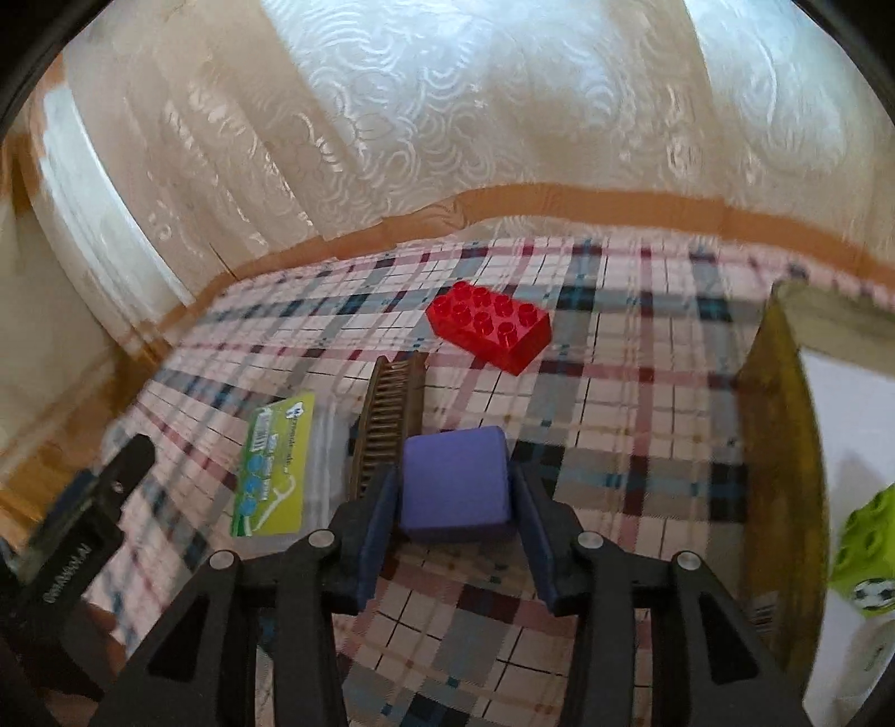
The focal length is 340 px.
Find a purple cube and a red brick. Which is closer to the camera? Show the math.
Purple cube: pixel (456, 484), depth: about 11.2 cm
Red brick: pixel (490, 325), depth: about 16.5 cm
Depths: 11.2 < 16.5
Closer: purple cube
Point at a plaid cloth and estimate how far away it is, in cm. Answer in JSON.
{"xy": [616, 392], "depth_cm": 14.0}
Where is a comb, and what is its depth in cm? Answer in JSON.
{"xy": [389, 420], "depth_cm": 15.9}
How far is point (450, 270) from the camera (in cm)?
24.6
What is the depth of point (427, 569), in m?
0.116
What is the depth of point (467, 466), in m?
0.115
